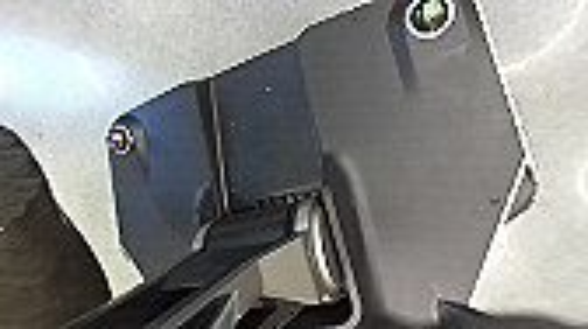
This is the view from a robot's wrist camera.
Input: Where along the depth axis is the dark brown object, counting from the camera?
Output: The picture puts the dark brown object at a depth of 29.2cm.
